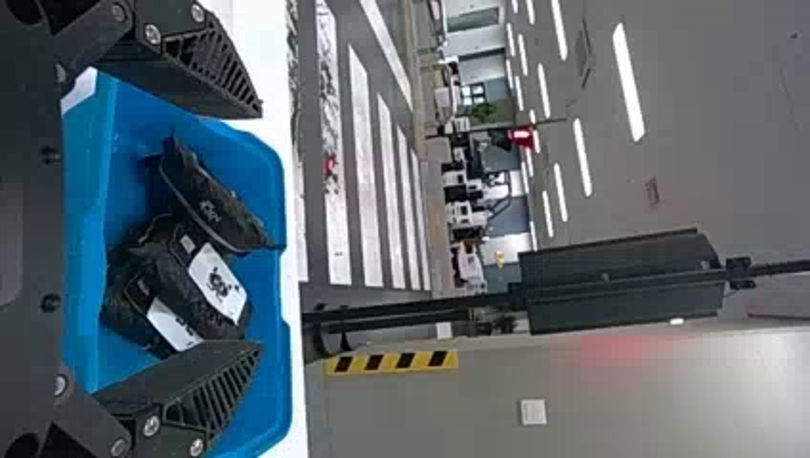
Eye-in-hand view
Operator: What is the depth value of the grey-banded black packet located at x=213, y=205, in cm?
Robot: 36.8 cm.
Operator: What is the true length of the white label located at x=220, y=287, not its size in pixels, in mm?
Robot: 67 mm.
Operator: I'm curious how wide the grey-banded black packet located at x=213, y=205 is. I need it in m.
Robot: 0.044 m.
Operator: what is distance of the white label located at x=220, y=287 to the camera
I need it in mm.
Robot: 374 mm.
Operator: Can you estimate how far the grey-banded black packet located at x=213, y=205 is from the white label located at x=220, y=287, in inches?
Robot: 2.9 in.
